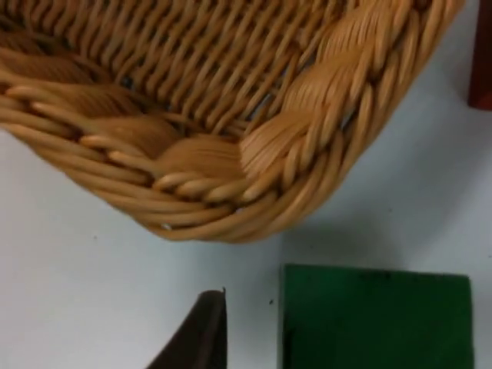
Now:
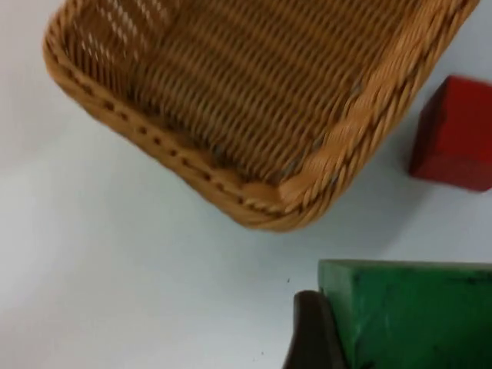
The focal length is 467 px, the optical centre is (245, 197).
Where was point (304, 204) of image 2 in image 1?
[287, 178]
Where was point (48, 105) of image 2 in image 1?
out of view
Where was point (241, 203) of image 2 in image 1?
[149, 186]
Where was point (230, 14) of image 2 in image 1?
out of view
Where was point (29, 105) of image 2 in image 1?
out of view
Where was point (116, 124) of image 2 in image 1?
out of view
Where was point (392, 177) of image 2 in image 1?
[438, 112]
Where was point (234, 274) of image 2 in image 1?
[177, 298]
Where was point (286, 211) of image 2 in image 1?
[248, 195]
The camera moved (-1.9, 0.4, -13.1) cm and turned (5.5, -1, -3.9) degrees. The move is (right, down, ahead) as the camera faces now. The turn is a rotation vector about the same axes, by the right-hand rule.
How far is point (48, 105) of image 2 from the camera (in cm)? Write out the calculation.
Same point in image 1: out of view, so can't triangulate
Depth: about 33.3 cm
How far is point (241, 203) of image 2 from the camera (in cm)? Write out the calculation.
Same point in image 1: (149, 186)
Lens distortion: small
Corrected for the turn = (149, 186) rotated by (-5.5, 1, 3.9) degrees = (157, 225)
Disparity in x = 157 - 241 = -84 px
Pixels from centre = 157 - 245 = -88 px
Depth = (focal length * move right - pixels from centre * move ahead) / disparity = (467 * (-1.9) - (-88) * (-13.1)) / (-84) = (-887.3 - 1152.8) / (-84) = -2040.1 / (-84) = 24.3 cm
